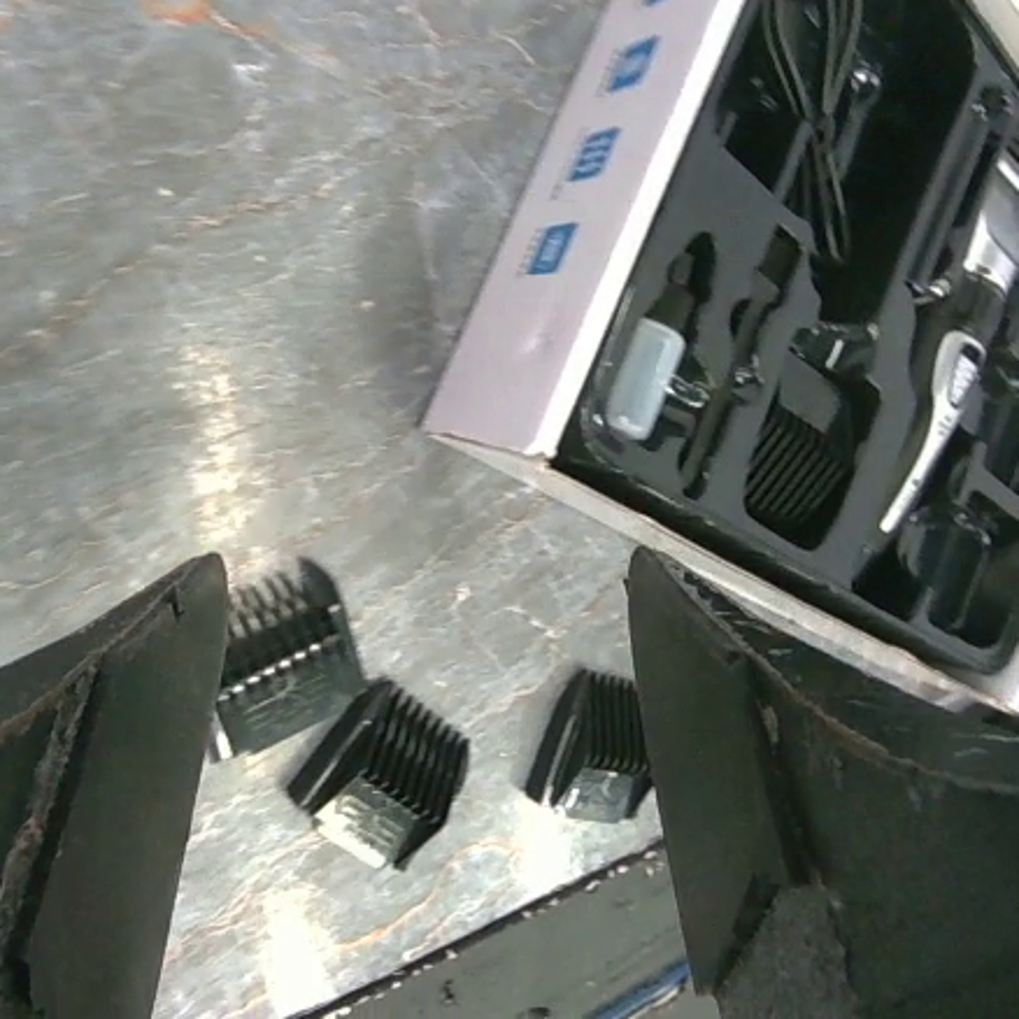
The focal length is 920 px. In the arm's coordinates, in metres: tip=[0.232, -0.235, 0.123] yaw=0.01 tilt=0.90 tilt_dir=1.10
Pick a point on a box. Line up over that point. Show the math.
Box: pixel (540, 343)
Spot straight below the gripper: (218, 490)
Error right in the image ~ 0.072 m
Error up in the image ~ 0.039 m
Image right, in the arm's axes = (cos(yaw), sin(yaw)) = (cos(0.01), sin(0.01)) = (1.000, 0.010)
Image up, in the arm's axes = (-sin(yaw), cos(yaw)) = (-0.010, 1.000)
Move = error right * image right + error up * image up = 0.072 * (1.000, 0.010) + 0.039 * (-0.010, 1.000) = (0.072, 0.040) m
Goal = tip + move = (0.232, -0.235) + (0.072, 0.040) = (0.304, -0.195) m
Length of the move = sqrt(0.072**2 + 0.040**2) = 0.082 m
Lined up before moving (within 0.02 m)? 0.082 >= 0.02, so no
